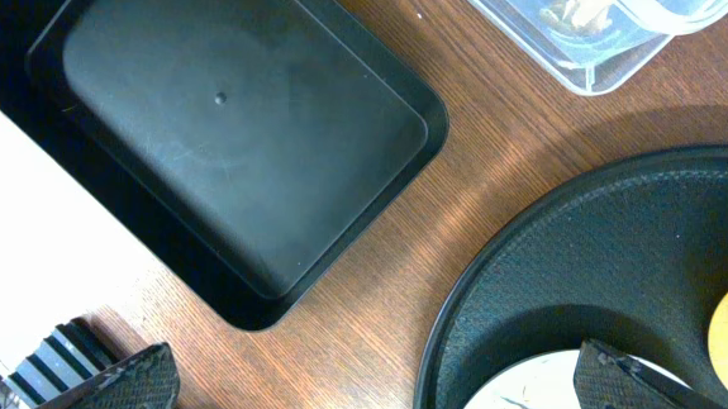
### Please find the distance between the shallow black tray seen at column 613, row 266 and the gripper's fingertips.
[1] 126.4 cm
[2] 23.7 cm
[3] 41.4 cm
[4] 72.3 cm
2

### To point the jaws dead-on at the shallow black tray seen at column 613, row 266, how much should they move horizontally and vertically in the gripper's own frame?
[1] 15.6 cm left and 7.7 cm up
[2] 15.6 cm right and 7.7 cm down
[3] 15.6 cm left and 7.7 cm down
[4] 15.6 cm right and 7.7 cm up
2

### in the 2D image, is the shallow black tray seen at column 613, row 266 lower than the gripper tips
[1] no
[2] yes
1

